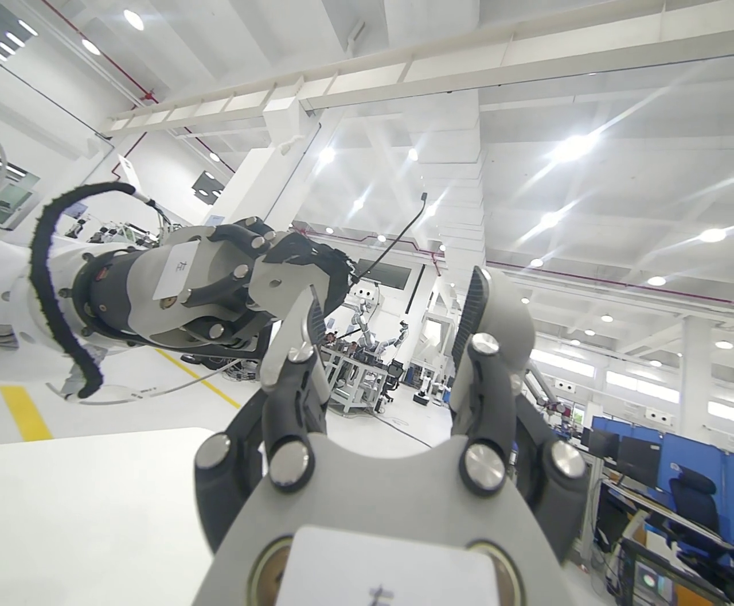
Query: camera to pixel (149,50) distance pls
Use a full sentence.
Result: The camera sees pixel (149,50) at a depth of 196.6 in.
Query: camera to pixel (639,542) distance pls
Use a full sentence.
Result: The camera sees pixel (639,542) at a depth of 83.8 in.
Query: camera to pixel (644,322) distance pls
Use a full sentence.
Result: The camera sees pixel (644,322) at a depth of 227.6 in.
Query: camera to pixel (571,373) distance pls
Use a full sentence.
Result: The camera sees pixel (571,373) at a depth of 243.2 in.
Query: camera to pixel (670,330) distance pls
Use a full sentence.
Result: The camera sees pixel (670,330) at a depth of 218.4 in.
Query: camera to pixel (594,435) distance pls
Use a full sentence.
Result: The camera sees pixel (594,435) at a depth of 114.1 in.
